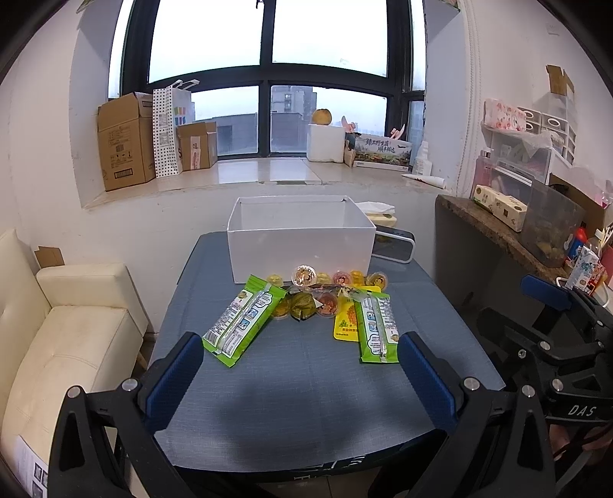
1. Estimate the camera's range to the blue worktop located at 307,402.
approximately 270mm
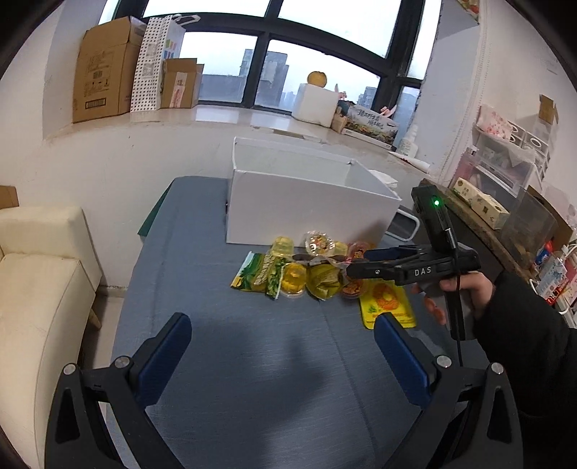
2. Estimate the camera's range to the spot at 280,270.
approximately 282mm
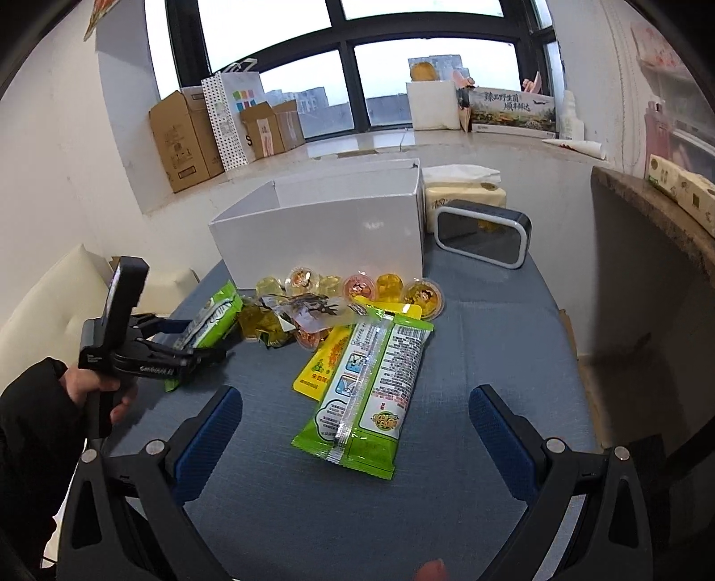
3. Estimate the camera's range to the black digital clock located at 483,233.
approximately 324mm
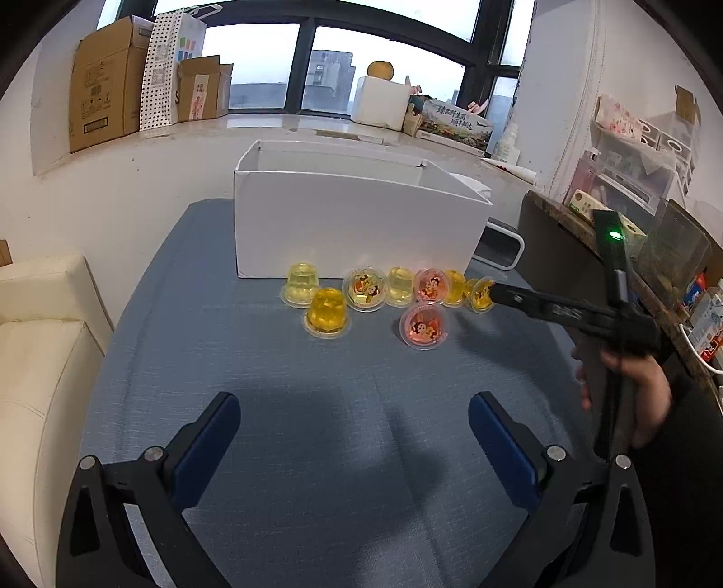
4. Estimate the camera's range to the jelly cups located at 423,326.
approximately 250mm
